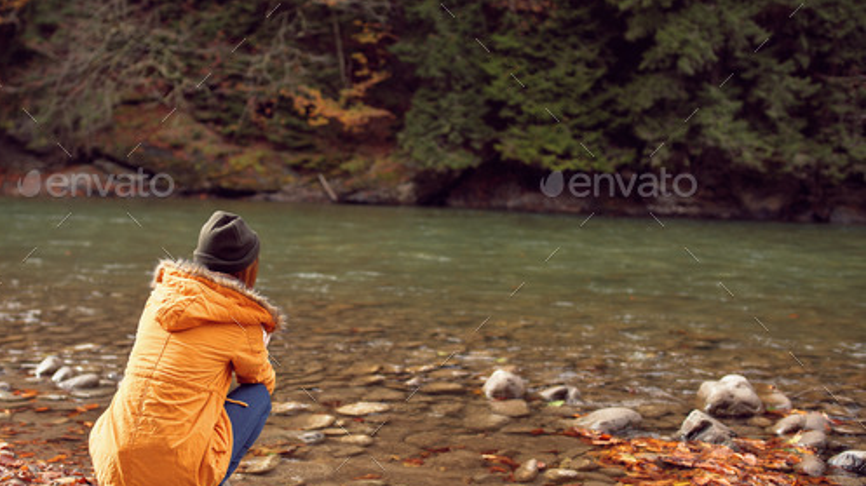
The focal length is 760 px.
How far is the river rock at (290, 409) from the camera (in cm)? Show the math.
Edge pixels: (271, 408), (309, 408)
Real size: about 21.0 cm
Size in the image = 309 - 271 = 38 px
Distance from the camera = focal length * real size / size in the image = 760 * 21.0 / 38 = 420.0 cm
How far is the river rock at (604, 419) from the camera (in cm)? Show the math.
Edge pixels: (576, 420), (642, 420)
Real size: about 34.4 cm
Size in the image = 642 - 576 = 66 px
Distance from the camera = focal length * real size / size in the image = 760 * 34.4 / 66 = 396.1 cm
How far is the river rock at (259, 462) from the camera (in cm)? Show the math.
Edge pixels: (238, 470), (280, 460)
Real size: about 19.7 cm
Size in the image = sqrt((280 - 238)^2 + (470 - 460)^2) = 43 px
Distance from the camera = focal length * real size / size in the image = 760 * 19.7 / 43 = 348.2 cm
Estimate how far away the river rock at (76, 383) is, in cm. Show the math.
Edge pixels: (58, 384), (99, 380)
Real size: about 24.1 cm
Size in the image = sqrt((99 - 58)^2 + (384 - 380)^2) = 41 px
Distance from the camera = focal length * real size / size in the image = 760 * 24.1 / 41 = 446.7 cm
